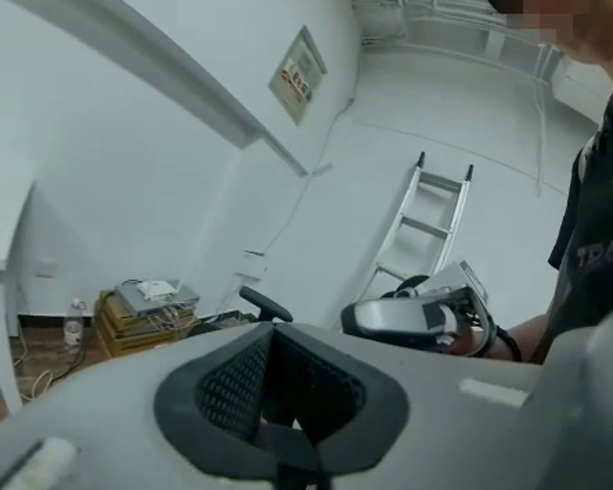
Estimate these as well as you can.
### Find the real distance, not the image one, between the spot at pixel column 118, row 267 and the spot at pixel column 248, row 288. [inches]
28.3in

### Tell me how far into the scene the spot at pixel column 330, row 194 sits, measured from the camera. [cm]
167.5cm

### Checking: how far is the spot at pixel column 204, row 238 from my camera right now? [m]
1.205m

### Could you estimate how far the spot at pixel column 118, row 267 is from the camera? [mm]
799mm

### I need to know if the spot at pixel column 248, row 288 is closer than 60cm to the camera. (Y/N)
N

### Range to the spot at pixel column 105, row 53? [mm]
341mm

